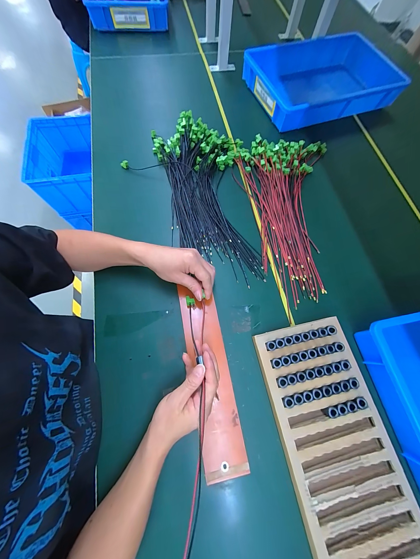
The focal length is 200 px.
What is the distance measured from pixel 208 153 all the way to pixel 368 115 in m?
0.589

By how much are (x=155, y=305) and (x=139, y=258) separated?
0.109 meters

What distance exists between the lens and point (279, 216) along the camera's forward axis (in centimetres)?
50.8

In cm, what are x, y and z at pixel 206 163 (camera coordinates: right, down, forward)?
(-0.9, -31.2, 54.5)

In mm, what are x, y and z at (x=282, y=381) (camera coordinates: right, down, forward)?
(129, 182, 360)

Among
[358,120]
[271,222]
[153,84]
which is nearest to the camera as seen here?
[271,222]

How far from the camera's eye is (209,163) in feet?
1.794

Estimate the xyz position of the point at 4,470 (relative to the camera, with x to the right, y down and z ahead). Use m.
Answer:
(-0.186, 0.173, 0.184)

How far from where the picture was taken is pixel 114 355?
392mm

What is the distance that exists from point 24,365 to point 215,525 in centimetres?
37.6

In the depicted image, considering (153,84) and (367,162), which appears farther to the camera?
(153,84)

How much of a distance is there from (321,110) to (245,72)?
1.007 ft

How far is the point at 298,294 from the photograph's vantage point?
0.449 meters

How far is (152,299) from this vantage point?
0.431 metres

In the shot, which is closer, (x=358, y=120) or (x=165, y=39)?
(x=358, y=120)

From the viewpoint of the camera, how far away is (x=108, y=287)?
1.416 feet

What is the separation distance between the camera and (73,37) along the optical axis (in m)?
1.071

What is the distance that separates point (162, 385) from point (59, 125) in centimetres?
127.2

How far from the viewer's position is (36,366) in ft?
0.794

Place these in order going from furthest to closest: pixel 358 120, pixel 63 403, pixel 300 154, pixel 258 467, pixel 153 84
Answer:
pixel 153 84 > pixel 358 120 > pixel 300 154 > pixel 258 467 > pixel 63 403

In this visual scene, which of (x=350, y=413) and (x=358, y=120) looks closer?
(x=350, y=413)

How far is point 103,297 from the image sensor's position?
1.391ft

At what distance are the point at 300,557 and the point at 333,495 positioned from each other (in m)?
0.101
